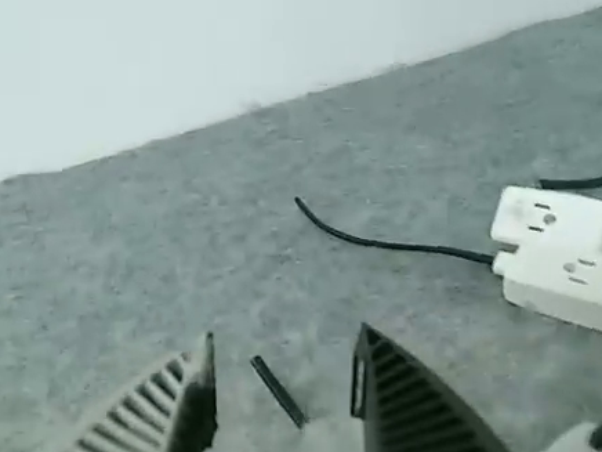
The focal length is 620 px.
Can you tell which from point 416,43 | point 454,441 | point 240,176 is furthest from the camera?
point 416,43

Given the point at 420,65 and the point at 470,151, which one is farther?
the point at 420,65

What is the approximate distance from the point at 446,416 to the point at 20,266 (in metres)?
0.33

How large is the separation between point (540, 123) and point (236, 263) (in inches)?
8.12

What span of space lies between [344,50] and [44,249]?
25.0 cm

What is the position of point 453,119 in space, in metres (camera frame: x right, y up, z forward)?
(0.099, 0.069, 0.410)

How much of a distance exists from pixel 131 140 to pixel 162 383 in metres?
0.37

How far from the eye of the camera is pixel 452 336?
276 millimetres

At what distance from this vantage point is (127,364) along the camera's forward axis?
295 mm

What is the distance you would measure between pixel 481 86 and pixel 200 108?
0.20 metres

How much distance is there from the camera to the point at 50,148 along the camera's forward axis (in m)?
0.44

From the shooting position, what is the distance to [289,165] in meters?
0.40

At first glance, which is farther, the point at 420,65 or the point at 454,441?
the point at 420,65

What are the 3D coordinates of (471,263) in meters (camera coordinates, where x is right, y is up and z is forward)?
(0.084, -0.018, 0.309)

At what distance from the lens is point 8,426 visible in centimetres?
27.7

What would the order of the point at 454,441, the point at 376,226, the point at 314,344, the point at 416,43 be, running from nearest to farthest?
the point at 454,441, the point at 314,344, the point at 376,226, the point at 416,43

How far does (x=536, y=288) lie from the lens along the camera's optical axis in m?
0.27

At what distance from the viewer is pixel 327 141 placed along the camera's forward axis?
415 millimetres

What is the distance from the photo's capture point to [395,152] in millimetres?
393

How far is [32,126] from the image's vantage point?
1.396 ft

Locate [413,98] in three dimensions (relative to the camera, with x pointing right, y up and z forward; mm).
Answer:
(78, 88, 439)

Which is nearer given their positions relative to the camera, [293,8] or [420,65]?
[293,8]

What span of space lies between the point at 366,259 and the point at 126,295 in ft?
0.43
